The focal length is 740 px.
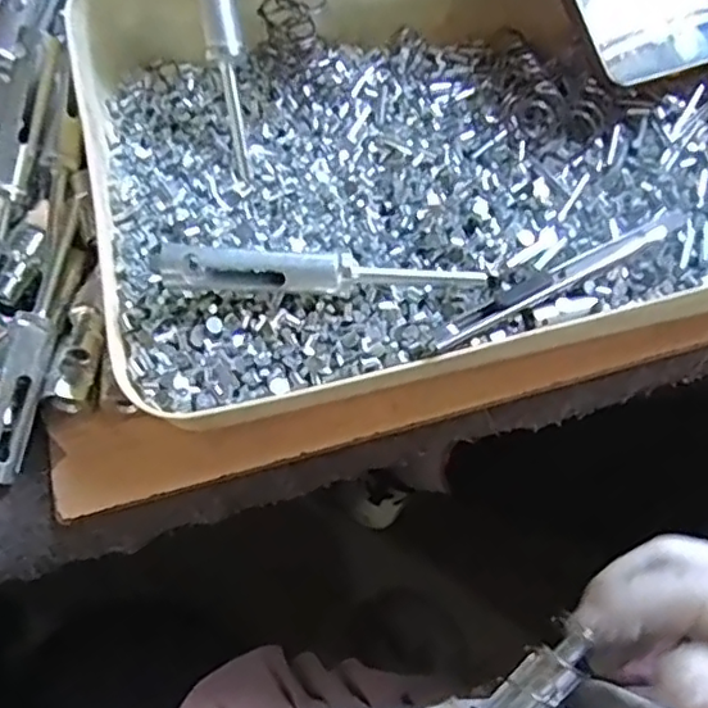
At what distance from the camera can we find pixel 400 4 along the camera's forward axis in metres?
0.41

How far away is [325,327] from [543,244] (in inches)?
4.16

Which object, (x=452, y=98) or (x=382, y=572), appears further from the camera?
(x=382, y=572)

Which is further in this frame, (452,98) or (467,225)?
(452,98)

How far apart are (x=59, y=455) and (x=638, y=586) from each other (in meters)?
0.25

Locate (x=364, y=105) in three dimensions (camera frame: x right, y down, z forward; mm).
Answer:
(6, -126, 390)

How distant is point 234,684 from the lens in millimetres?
457

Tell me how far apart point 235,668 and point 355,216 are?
12.23 inches

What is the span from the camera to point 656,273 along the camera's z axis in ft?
1.07

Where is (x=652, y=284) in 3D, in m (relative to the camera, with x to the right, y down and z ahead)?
(0.133, -0.031, 0.324)

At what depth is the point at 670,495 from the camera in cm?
68.3

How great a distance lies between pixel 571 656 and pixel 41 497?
0.774ft

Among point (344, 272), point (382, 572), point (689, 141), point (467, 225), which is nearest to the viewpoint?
point (344, 272)

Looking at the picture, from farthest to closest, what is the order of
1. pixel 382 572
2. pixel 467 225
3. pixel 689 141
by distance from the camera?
1. pixel 382 572
2. pixel 689 141
3. pixel 467 225

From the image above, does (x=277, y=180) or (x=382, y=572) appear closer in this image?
(x=277, y=180)

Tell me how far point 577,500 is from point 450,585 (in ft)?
0.68

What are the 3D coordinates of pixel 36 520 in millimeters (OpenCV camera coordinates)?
(-140, 74, 327)

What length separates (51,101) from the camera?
0.36 metres

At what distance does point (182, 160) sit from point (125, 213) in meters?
0.05

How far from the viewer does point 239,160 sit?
0.37 metres

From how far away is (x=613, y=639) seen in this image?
24.0cm

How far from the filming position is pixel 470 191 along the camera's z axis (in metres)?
0.35

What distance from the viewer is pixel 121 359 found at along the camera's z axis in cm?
30.6
